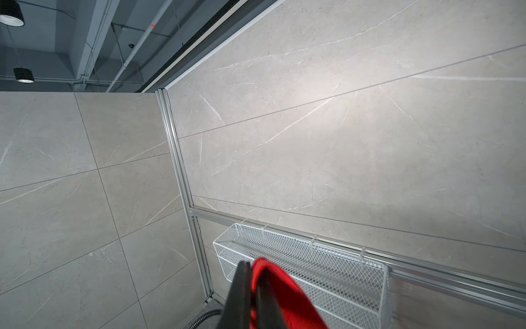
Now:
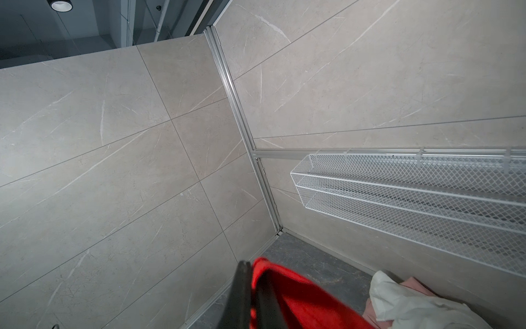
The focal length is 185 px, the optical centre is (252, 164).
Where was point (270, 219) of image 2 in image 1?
[200, 283]
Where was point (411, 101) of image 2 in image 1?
[306, 196]
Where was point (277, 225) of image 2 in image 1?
[208, 289]
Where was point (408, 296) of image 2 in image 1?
out of view
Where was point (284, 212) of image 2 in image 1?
[215, 276]
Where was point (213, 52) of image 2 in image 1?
[161, 110]
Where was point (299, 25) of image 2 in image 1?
[231, 115]
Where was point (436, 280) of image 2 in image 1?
out of view
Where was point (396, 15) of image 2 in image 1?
[292, 133]
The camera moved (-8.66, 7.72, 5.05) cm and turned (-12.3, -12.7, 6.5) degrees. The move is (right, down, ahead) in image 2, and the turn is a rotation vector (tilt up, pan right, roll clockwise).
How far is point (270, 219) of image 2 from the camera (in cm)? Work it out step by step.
In image 1: (200, 283)
Lens distortion: small, but non-square pixels can throw off triangulation
Depth by eye ~ 100.6 cm
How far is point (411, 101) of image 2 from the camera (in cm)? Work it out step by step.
In image 1: (306, 196)
Lens distortion: small
With the camera's turn undone = (306, 196) rotated by (12.3, 12.7, -6.5) degrees = (355, 148)
Parallax in x = 355 - 411 = -56 px
Pixels from centre = 355 - 252 = 103 px
Depth = (focal length * move right - pixels from centre * move ahead) / parallax = (185 * (-8.66) - 103 * 5.05) / (-56) = (-1602.1 - 520.15) / (-56) = -2122.25 / (-56) = 37.9 cm
